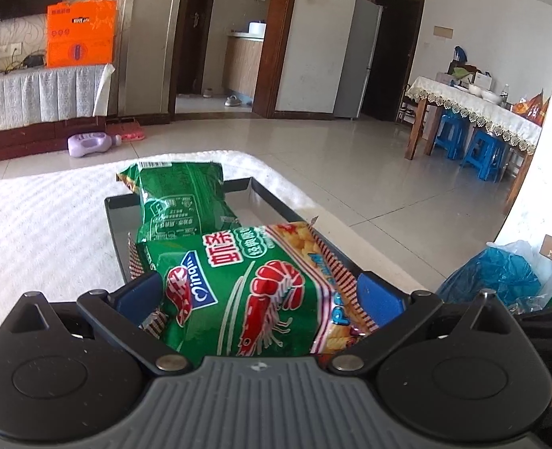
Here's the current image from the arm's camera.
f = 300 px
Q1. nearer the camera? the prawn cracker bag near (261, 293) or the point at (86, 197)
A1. the prawn cracker bag near (261, 293)

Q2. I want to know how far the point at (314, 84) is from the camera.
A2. 2.76 meters

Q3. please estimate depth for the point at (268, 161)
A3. 1.75 meters

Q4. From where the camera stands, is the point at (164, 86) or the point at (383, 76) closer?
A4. the point at (164, 86)

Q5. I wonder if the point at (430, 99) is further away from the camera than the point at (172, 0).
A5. yes

